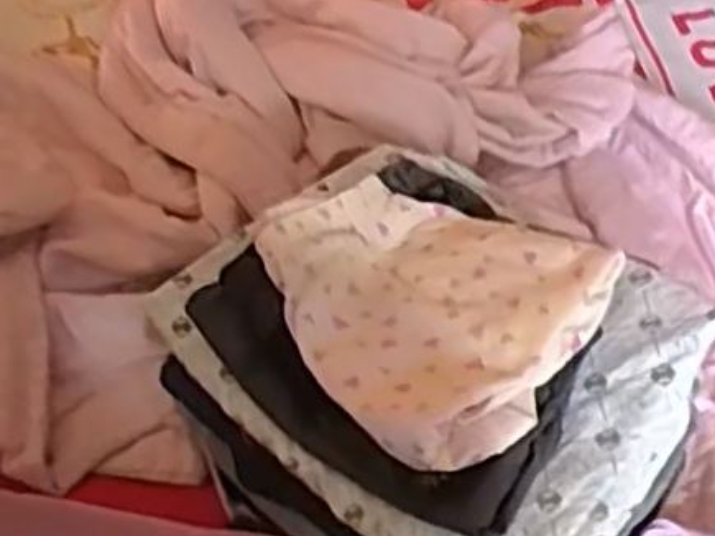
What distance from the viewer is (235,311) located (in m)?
0.667

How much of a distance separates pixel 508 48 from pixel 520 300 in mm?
524

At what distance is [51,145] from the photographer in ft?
3.527

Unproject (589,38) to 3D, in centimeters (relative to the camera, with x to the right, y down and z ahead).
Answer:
(23.1, -22.9, 108.3)

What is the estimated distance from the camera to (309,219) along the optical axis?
651 mm

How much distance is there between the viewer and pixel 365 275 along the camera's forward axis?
642 mm

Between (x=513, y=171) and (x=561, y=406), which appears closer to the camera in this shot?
(x=561, y=406)

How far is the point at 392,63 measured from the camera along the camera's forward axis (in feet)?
3.330

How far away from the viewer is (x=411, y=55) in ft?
3.345

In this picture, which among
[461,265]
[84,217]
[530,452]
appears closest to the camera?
[530,452]

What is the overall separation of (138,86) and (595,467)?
0.701 m

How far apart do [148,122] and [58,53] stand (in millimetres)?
264

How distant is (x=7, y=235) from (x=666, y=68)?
0.681 meters

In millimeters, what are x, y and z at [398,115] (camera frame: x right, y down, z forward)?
(37, -137, 990)

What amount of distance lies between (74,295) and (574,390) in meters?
0.486

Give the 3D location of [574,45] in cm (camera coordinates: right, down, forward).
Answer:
(21.7, -22.3, 108.5)

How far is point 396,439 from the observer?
54.7 cm

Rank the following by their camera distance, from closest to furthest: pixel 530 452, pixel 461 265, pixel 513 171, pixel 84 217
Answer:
1. pixel 530 452
2. pixel 461 265
3. pixel 84 217
4. pixel 513 171

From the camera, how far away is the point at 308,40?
107.1cm

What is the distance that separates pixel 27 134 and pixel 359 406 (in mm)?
639

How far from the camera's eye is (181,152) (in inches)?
39.61

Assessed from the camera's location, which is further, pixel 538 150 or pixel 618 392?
pixel 538 150

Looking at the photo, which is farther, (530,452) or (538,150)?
(538,150)
